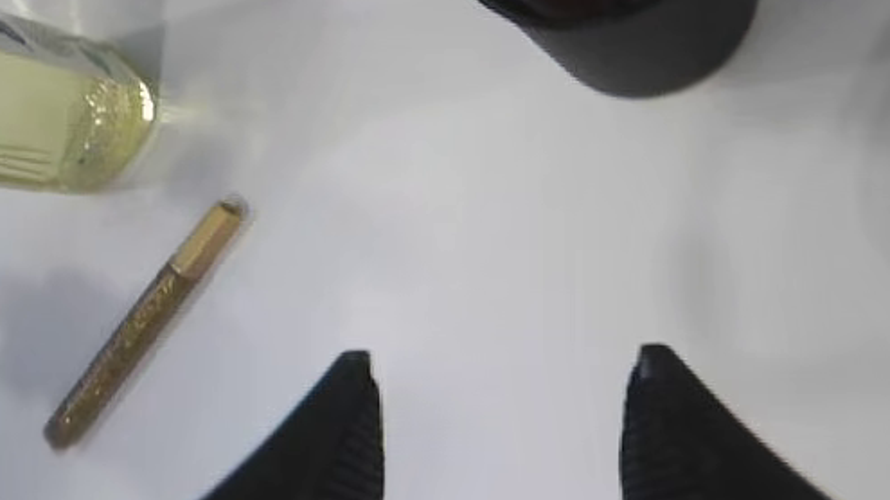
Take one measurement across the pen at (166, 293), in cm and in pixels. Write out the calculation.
Real size ≈ 13.0 cm
Edge pixels: (53, 445), (238, 199)
Size in the image = √((238 − 53)² + (445 − 199)²) = 308 px
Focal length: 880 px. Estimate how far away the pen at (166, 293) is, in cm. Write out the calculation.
Distance from the camera = focal length × real size ÷ size in the image = 880 × 13.0 ÷ 308 = 37.1 cm
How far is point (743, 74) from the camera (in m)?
0.31
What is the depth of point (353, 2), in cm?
35.8
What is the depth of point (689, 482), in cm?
8.6
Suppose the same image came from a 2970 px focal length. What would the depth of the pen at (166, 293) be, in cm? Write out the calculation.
Distance from the camera = focal length × real size ÷ size in the image = 2970 × 13.0 ÷ 308 = 125.4 cm
